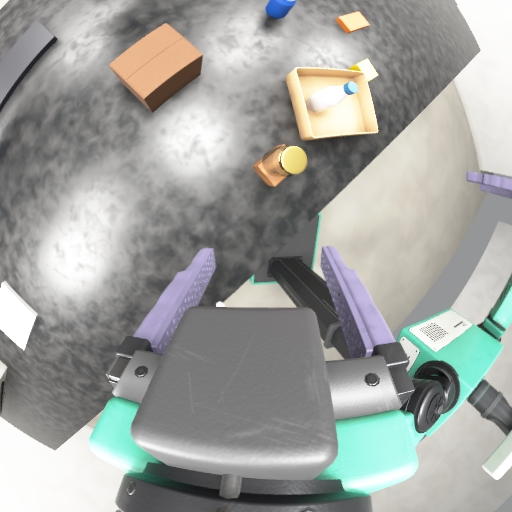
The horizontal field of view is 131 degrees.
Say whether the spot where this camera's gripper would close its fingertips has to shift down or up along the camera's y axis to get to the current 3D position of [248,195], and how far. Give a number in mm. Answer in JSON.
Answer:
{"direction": "up", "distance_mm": 142}

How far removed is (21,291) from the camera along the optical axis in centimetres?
40.1

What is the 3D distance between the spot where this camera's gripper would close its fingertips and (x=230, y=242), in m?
0.380

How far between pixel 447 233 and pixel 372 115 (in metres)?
2.689

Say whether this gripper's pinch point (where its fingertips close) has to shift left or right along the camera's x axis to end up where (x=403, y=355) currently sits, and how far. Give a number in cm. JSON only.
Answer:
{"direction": "right", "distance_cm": 4.5}

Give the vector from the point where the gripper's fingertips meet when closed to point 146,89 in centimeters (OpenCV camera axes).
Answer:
(-20.3, -29.7, 11.9)

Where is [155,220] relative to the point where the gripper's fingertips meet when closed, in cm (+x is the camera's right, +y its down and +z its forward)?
(-23.8, -8.2, 30.3)

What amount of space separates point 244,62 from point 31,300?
0.876 metres

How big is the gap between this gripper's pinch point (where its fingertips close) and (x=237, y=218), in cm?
37.1

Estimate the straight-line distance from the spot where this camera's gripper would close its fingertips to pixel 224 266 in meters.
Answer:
0.400

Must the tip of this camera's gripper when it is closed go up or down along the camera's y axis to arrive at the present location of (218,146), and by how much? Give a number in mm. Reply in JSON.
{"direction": "up", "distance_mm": 244}

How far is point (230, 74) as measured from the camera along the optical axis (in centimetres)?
39.5

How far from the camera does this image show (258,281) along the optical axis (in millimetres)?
1284

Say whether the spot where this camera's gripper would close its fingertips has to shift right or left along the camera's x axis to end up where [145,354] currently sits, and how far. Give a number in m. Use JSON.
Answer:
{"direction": "left", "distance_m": 0.045}

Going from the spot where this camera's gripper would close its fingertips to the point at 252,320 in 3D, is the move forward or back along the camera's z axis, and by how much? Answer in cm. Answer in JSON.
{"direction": "back", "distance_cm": 12.2}

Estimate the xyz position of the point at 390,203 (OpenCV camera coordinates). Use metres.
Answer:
(1.167, -0.456, 1.668)

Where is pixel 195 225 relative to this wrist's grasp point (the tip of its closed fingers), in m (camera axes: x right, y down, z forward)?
(-0.149, -0.071, 0.334)

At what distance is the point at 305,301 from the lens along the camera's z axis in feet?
2.855

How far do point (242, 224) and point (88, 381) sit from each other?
0.786m

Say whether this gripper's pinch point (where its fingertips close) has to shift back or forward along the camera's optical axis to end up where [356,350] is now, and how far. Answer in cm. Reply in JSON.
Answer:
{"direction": "back", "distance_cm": 8.8}
